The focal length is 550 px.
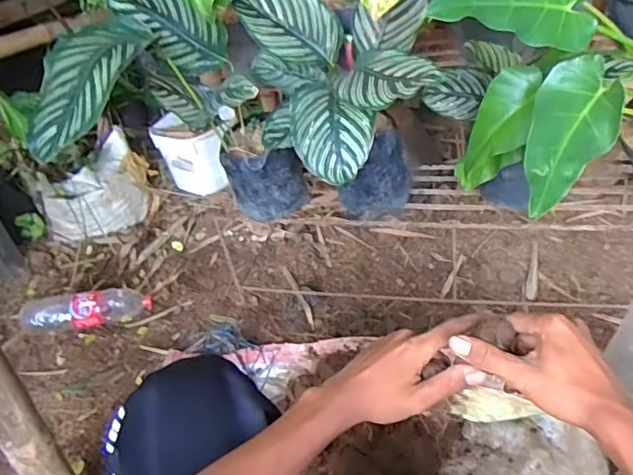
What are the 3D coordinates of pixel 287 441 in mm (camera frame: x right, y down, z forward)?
(-24, 170, 455)

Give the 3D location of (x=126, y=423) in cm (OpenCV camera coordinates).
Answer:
(-17.5, 17.1, 50.5)

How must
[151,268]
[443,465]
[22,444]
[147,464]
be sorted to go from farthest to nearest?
[151,268], [443,465], [22,444], [147,464]

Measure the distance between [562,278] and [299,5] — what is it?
0.845 metres

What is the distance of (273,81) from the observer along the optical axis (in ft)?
3.598

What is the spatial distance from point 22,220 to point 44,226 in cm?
7.1

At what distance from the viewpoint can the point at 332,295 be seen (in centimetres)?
134.7

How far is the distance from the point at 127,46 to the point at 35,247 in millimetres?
1185

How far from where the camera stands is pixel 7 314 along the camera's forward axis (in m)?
1.587

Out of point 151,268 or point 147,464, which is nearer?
point 147,464

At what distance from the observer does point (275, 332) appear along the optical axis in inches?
50.02

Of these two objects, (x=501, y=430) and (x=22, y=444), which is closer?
(x=22, y=444)

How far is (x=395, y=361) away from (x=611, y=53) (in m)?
0.636

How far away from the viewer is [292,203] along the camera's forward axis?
113.7 centimetres

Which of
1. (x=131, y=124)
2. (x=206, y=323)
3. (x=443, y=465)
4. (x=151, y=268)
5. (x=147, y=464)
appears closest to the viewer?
(x=147, y=464)

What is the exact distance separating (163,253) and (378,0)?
109.2cm

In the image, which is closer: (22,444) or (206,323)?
(22,444)

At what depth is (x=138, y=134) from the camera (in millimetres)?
2269

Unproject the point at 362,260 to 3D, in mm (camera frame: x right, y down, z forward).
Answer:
(121, 60, 1438)

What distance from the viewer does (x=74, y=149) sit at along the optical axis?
166.9cm

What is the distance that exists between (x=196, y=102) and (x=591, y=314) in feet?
2.998

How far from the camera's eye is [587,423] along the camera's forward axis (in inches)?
15.91

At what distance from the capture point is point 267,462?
442mm
